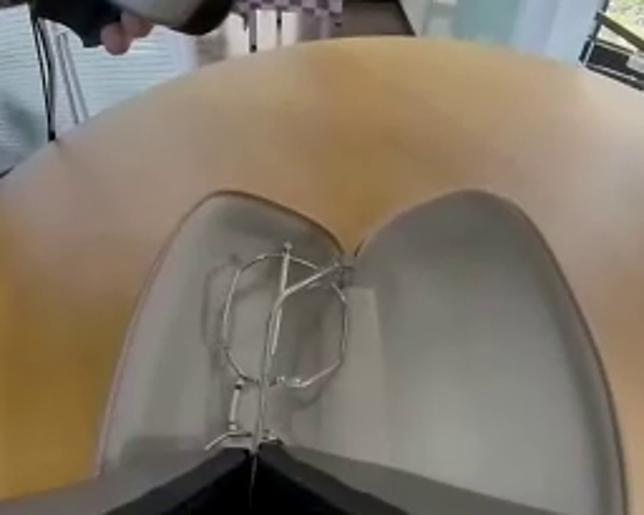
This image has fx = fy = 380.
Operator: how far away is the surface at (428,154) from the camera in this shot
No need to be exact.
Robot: 264 mm.
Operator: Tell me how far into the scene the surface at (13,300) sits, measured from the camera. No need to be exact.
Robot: 158 mm.
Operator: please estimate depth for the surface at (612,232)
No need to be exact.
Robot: 224 mm.
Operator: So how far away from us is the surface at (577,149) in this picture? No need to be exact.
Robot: 294 mm.
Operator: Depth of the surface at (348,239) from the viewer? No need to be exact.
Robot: 201 mm.
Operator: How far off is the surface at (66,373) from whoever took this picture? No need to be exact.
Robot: 136 mm.
